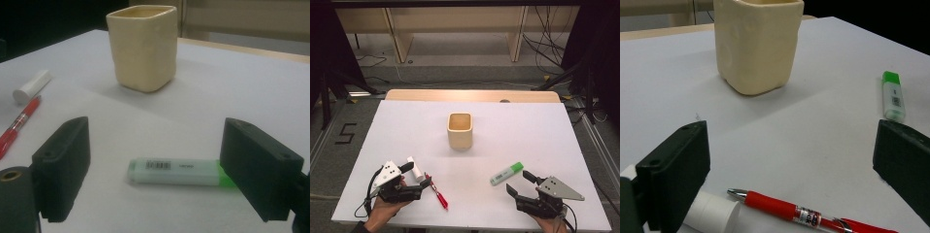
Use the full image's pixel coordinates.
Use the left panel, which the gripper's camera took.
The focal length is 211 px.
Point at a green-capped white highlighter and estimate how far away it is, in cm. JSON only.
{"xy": [173, 171], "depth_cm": 18.8}
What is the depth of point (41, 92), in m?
0.363
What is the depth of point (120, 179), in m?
0.206
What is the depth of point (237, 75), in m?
0.356
